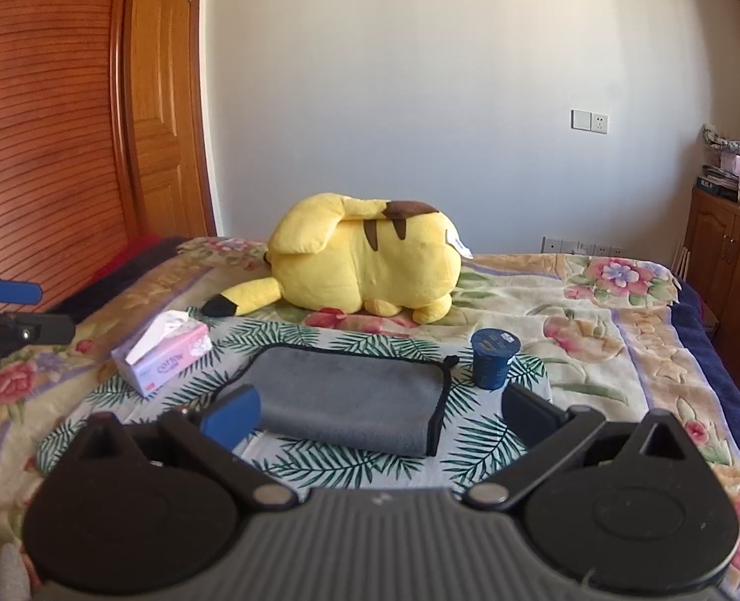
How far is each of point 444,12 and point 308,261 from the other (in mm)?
1327

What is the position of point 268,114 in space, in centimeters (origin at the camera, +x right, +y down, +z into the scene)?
(-51.2, -92.6, 161.8)

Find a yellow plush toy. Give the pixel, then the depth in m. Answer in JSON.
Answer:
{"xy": [366, 268], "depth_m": 0.683}

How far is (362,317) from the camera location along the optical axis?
69.1 centimetres

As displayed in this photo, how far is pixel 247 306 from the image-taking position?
2.252ft

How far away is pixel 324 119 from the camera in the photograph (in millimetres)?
1561

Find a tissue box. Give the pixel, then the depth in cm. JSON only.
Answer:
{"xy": [165, 360], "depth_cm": 48.8}

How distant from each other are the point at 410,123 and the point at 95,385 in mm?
1486

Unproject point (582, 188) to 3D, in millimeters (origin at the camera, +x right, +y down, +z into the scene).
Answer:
(920, -493, 1351)

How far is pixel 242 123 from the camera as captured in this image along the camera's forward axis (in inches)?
65.89

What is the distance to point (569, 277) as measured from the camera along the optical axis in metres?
0.789

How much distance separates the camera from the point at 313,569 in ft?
0.131

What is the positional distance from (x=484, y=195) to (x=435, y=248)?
102.6 centimetres

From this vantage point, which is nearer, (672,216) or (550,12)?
(550,12)

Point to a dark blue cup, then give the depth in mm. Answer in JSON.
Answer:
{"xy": [495, 357], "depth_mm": 445}

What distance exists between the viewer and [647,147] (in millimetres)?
1154

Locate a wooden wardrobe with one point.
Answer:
[58, 125]

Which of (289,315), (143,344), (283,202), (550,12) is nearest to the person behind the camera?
(143,344)

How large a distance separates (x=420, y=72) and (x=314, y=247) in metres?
1.158

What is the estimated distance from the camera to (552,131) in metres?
1.289

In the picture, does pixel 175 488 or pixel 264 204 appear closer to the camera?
pixel 175 488
